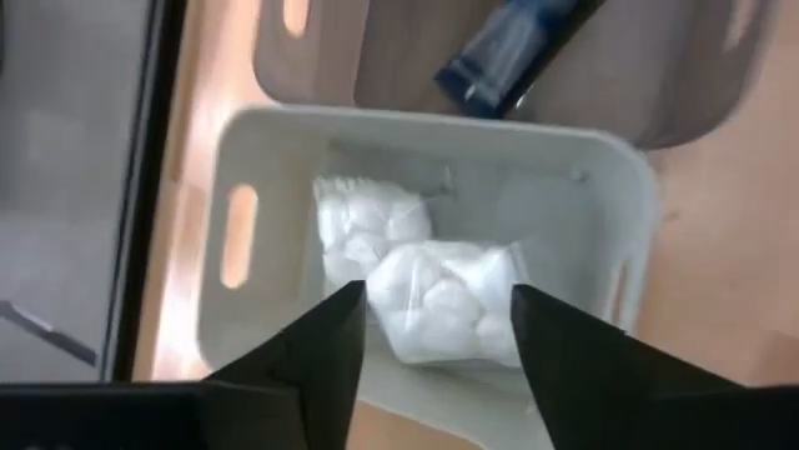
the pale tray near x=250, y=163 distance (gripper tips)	148 mm
